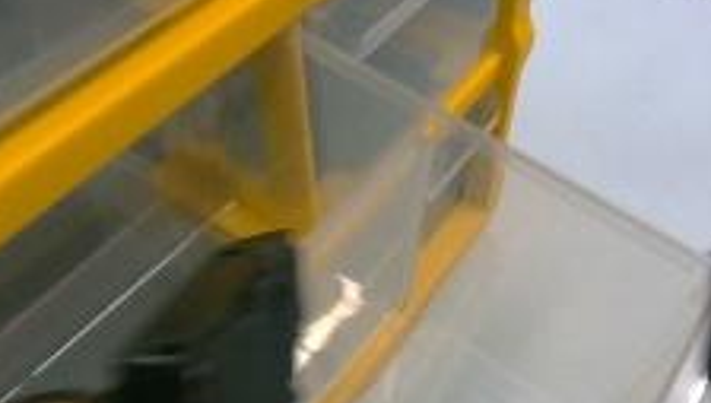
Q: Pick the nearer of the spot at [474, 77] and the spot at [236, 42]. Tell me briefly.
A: The spot at [236, 42].
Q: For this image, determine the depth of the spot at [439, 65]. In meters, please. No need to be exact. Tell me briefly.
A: Approximately 0.25 m.
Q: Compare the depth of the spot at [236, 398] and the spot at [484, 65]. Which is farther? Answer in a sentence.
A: I'd go with the spot at [484, 65].
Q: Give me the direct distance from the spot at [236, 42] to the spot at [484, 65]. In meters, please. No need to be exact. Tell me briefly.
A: About 0.16 m.
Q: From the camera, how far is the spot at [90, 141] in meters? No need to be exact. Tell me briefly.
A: Close to 0.13 m.
